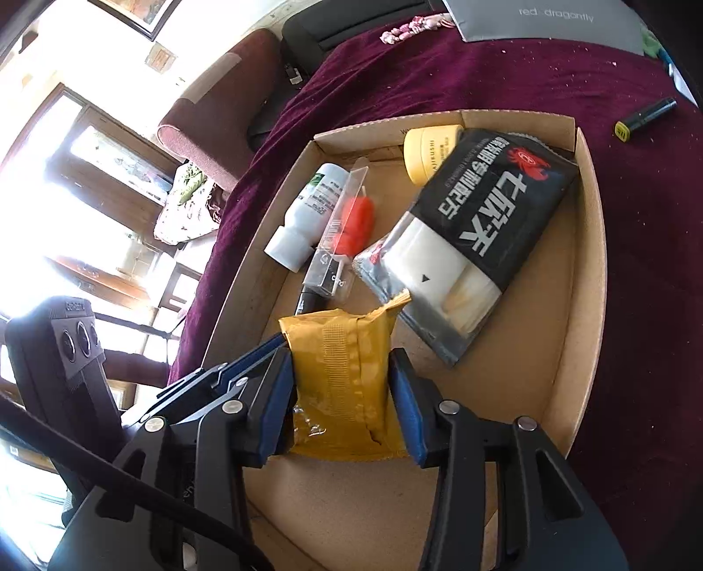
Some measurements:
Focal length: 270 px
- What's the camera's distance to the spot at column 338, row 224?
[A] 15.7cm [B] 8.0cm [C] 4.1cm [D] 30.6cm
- A
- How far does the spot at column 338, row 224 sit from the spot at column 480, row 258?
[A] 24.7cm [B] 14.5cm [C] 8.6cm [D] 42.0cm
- C
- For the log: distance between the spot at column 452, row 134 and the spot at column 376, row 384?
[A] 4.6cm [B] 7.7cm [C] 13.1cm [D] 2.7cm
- C
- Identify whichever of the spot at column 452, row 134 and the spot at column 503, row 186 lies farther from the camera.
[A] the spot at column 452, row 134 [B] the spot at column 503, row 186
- A
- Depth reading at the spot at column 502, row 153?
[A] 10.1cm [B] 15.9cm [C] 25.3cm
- A
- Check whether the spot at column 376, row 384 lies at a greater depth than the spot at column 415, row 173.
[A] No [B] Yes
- A
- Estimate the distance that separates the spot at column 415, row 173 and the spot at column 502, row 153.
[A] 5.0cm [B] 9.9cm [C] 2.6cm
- A
